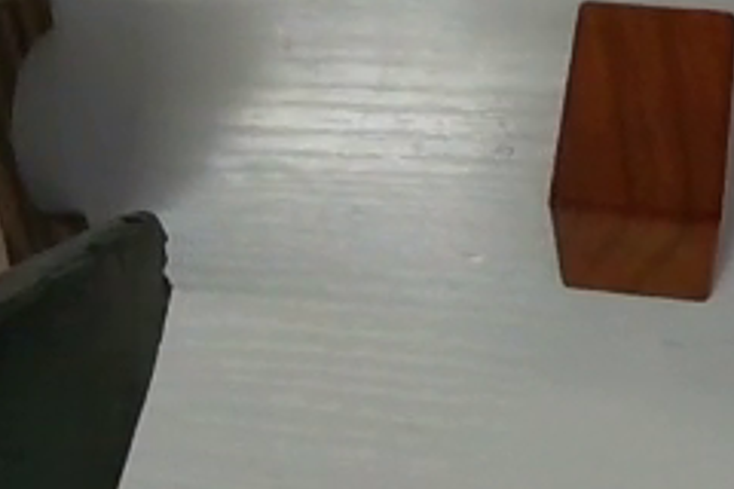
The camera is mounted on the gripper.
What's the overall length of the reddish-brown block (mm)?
Approximately 53 mm
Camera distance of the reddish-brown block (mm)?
Approximately 214 mm
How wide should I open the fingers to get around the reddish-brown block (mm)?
Approximately 29 mm
